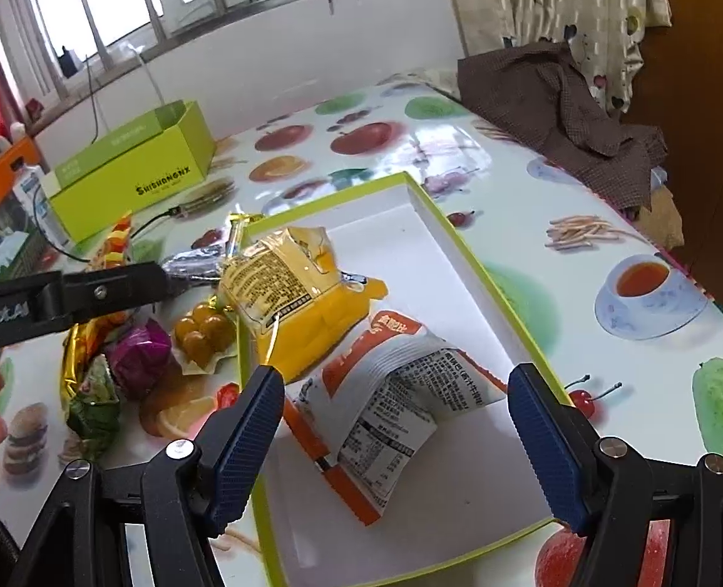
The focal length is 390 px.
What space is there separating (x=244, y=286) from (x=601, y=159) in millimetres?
581

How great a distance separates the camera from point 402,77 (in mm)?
585

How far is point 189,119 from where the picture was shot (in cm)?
48.3

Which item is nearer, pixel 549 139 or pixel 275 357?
pixel 275 357

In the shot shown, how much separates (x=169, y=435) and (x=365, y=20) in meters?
0.759

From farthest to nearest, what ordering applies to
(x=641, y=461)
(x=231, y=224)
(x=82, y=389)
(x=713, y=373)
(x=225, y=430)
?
(x=231, y=224) → (x=82, y=389) → (x=713, y=373) → (x=225, y=430) → (x=641, y=461)

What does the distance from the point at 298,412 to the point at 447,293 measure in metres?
0.122

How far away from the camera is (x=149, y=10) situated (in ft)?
1.687

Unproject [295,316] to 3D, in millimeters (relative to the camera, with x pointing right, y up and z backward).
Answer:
(-36, -12, -206)

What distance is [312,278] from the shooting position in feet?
0.709

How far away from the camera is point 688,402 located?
0.146 m

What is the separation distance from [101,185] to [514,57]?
29.33 inches

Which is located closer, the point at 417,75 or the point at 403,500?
the point at 403,500

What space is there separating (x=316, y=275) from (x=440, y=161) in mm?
215

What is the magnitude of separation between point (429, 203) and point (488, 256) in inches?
2.27

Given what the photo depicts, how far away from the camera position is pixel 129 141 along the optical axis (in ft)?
1.383

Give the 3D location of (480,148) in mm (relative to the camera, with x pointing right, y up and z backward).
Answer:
(120, 148, -359)

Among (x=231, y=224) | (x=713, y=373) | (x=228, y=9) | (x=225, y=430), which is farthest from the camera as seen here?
(x=228, y=9)

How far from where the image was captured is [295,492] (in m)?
0.184

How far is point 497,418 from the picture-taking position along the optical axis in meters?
0.179

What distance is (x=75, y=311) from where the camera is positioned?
101 millimetres

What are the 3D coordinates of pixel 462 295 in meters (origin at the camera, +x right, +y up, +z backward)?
(0.065, -0.002, -0.242)

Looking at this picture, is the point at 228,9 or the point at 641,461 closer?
the point at 641,461
